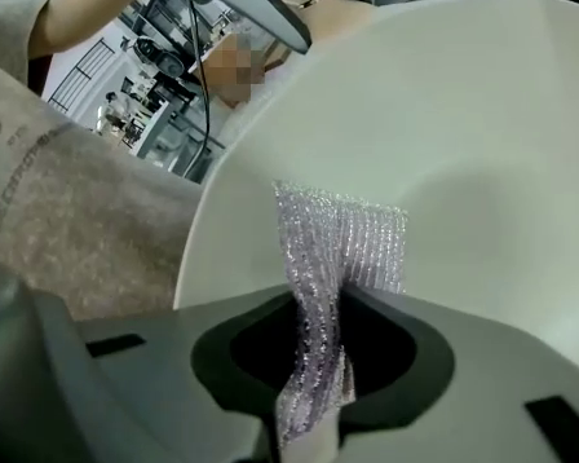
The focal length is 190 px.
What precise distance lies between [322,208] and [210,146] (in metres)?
2.613

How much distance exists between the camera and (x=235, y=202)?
0.104 metres

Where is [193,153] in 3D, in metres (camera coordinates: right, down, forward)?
(-1.231, -0.911, 2.253)

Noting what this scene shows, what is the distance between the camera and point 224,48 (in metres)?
1.757

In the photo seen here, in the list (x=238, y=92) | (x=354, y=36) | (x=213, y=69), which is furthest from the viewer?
(x=238, y=92)

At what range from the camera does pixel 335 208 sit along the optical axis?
0.107m

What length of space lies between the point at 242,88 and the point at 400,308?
2996mm

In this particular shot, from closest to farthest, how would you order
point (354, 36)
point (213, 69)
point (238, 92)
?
point (354, 36) < point (213, 69) < point (238, 92)

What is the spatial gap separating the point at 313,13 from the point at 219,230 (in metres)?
0.165

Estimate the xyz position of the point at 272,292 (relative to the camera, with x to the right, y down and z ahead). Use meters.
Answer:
(-0.009, 0.031, 0.101)

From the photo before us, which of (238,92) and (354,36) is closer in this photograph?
(354,36)

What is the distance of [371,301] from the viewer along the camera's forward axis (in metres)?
0.083

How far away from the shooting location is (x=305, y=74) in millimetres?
91

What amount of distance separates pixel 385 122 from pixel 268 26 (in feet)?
0.344

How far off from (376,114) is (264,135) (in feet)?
0.228

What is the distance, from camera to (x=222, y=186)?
3.97 inches

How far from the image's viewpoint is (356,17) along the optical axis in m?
0.074

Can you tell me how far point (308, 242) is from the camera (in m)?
0.106

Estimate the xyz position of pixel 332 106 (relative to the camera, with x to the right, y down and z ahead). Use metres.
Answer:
(0.024, -0.074, 0.098)

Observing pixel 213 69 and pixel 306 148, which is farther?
pixel 213 69

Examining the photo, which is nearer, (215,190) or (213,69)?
(215,190)

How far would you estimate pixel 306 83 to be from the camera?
9.3 centimetres

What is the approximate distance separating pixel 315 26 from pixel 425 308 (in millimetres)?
179
